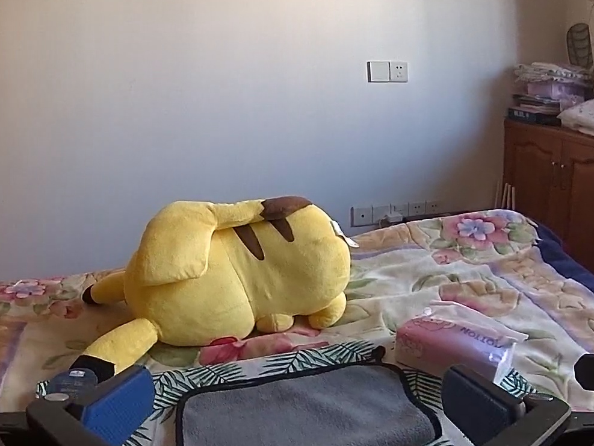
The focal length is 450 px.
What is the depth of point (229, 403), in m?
0.55
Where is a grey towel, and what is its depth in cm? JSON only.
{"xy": [298, 425], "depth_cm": 50.5}
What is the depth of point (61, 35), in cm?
132.4
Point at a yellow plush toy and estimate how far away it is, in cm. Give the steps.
Position in the image: (207, 273)
Opposite edges: (189, 202), (220, 337)
Span in pixels = √((220 - 189)² + (337 - 202)²) = 139 px
Physical span ≈ 22.5 cm
Distance = focal length × physical span / span in pixels = 450 × 22.5 / 139 = 72.8 cm
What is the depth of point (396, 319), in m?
0.78
